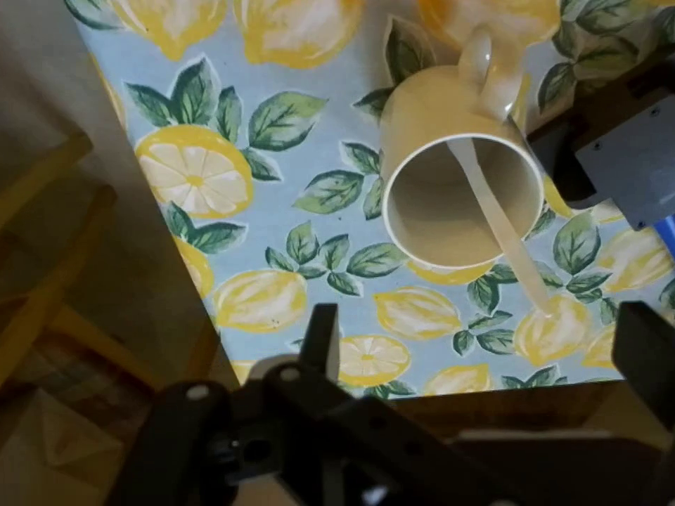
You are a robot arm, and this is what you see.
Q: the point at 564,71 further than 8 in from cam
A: yep
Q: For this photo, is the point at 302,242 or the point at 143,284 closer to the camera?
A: the point at 302,242
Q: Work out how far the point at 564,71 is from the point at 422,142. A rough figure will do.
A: 5 in
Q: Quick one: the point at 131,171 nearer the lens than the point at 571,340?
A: nope
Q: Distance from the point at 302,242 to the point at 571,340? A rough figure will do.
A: 10 in
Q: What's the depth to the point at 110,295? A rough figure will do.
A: 62 in
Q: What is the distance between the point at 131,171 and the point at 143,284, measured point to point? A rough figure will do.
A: 15 in
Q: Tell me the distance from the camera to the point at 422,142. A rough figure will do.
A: 10 in
